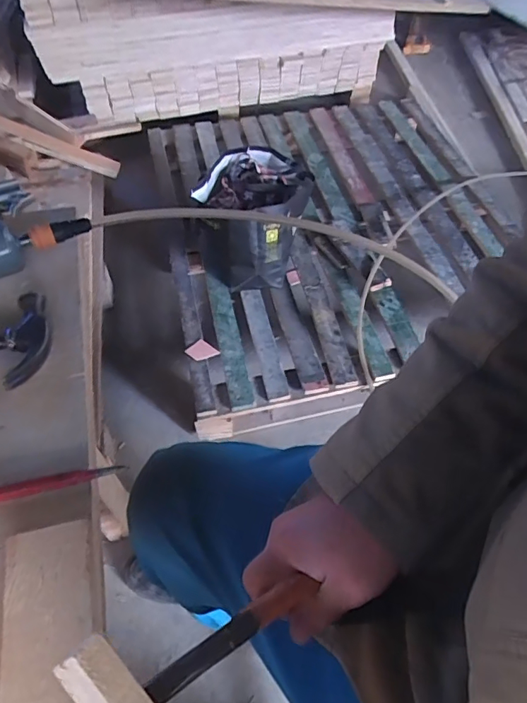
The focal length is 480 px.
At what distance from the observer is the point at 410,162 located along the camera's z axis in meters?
1.445

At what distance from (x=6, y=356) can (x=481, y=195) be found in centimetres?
135.5

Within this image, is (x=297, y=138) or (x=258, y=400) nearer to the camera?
(x=258, y=400)

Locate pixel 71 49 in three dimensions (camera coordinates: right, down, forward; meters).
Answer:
(-0.544, -0.854, 1.372)

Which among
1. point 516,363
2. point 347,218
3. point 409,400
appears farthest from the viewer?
point 347,218

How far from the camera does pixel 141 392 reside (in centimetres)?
118.2

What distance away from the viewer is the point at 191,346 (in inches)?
42.53

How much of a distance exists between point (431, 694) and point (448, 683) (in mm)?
12

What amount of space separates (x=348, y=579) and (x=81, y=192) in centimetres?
126.8

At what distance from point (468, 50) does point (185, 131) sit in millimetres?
1282

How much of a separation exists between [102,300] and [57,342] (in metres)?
0.747

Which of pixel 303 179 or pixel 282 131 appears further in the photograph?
pixel 282 131

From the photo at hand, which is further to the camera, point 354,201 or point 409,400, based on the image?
point 354,201

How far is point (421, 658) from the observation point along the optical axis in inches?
12.24

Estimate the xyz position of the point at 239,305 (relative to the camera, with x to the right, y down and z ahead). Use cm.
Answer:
(-5.7, -11.2, 117.0)

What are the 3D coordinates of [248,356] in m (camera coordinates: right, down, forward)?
(-0.038, 0.013, 1.199)

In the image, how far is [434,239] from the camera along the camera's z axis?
1.289m

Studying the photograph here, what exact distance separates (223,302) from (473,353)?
875 mm

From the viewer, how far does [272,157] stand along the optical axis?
3.866ft

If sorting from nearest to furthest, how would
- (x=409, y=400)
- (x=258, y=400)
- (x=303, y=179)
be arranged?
(x=409, y=400) → (x=258, y=400) → (x=303, y=179)

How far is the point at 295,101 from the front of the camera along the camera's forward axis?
64.61 inches

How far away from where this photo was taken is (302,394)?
1040 mm

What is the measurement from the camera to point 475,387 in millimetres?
326
